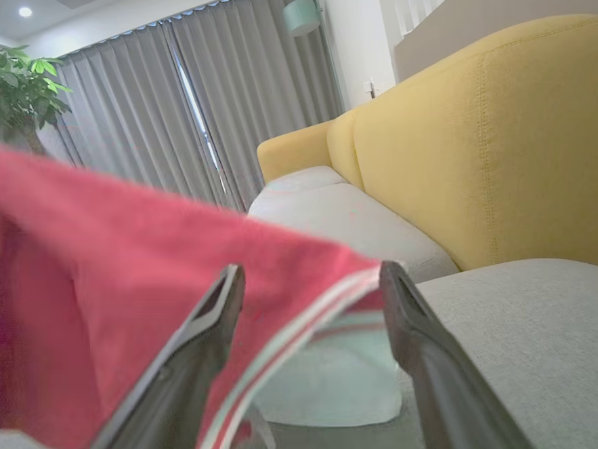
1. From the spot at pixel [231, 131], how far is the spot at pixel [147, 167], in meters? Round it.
1.0 m.
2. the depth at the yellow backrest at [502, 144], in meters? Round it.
0.5 m.
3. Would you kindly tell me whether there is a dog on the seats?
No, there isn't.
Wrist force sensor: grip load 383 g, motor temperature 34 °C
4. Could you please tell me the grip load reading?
383 g
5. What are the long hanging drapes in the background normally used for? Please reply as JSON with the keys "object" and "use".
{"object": "curtains", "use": "covering a window to block light and give privacy"}
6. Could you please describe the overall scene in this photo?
The view is of a living space with a sofa that has a yellow back and light grey seats, and long grey curtains hang behind it. In the foreground, two dark gripper fingers are close to a piece of red fabric with a white-striped edge. Some green leaves are visible at the upper left.
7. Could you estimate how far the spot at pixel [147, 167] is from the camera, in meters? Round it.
3.7 m.
